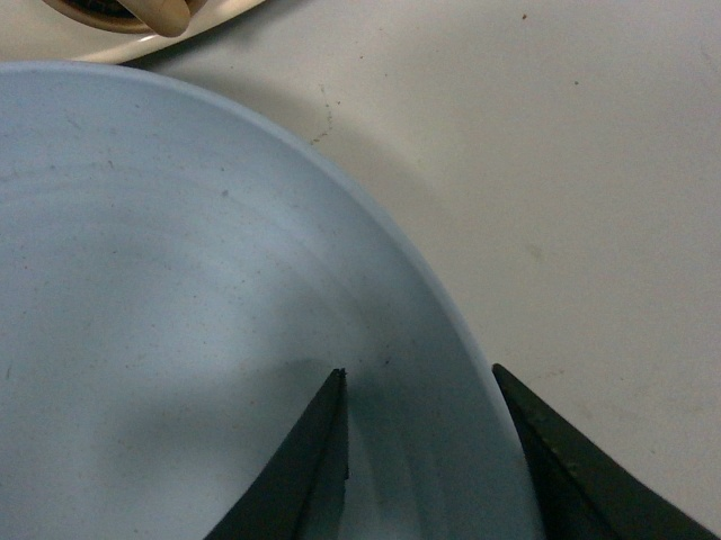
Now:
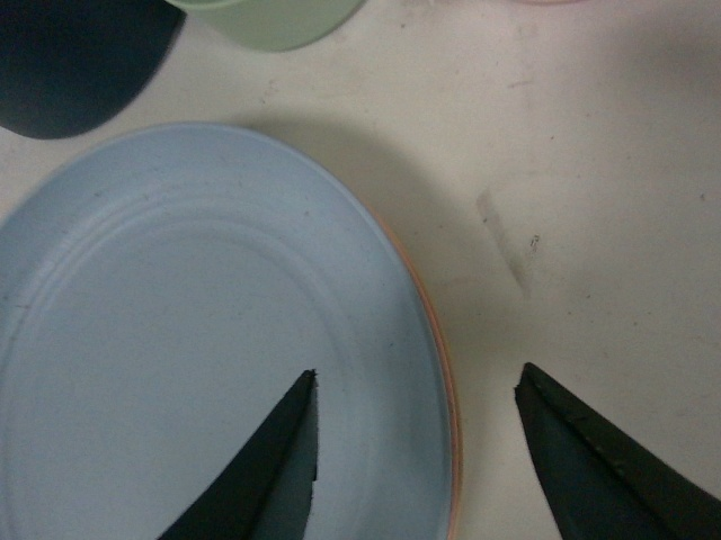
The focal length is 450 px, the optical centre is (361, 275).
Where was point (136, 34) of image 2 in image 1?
out of view
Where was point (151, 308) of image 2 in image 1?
out of view
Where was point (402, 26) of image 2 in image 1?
out of view
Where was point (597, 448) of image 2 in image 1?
on the gripper
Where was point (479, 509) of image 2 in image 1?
out of view
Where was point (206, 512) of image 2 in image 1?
on the gripper
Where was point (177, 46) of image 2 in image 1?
out of view
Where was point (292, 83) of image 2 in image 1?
out of view
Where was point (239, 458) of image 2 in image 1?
on the gripper
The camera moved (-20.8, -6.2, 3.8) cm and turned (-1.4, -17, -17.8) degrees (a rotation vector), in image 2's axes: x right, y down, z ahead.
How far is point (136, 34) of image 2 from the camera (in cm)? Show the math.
In image 1: out of view, so can't triangulate
Estimated depth ≈ 23.1 cm
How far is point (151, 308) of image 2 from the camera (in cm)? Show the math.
In image 1: out of view, so can't triangulate
Estimated depth ≈ 19.6 cm
